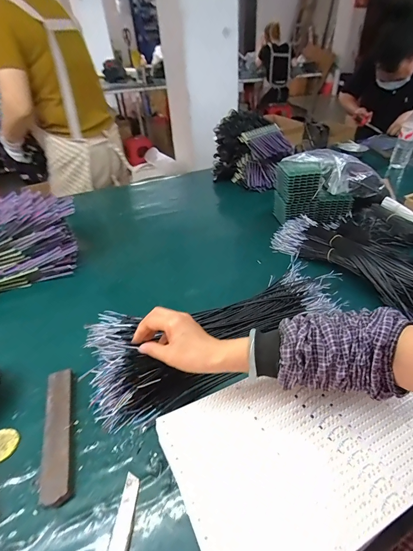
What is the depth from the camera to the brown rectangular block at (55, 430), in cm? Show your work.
Edges: (56, 372), (55, 506)
Real size parallel to the image plane ≈ 19.6 cm
Size in the image = √((56 − 55)² + (506 − 372)²) = 134 px
Focal length ≈ 300 px
Depth = focal length × real size ÷ size in the image = 300 × 19.6 ÷ 134 = 43.9 cm
